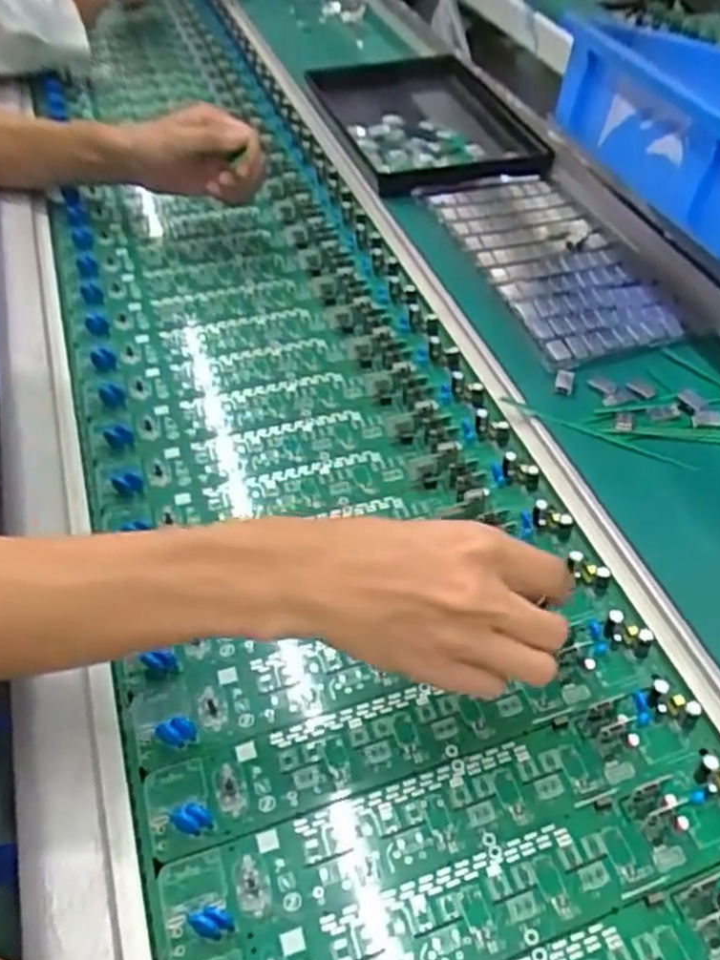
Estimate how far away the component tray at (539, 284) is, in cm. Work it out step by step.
Edges: (423, 199), (683, 338)
True size ≈ 26.7 cm
Size in the image = sqrt((683 - 423)^2 + (338 - 199)^2) = 295 px
Focal length ≈ 760 px
Depth = focal length * true size / size in the image = 760 * 26.7 / 295 = 68.8 cm
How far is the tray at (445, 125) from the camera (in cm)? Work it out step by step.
Edges: (307, 75), (550, 165)
True size ≈ 29.7 cm
Size in the image = sqrt((550 - 307)^2 + (165 - 75)^2) = 259 px
Depth = focal length * true size / size in the image = 760 * 29.7 / 259 = 87.2 cm
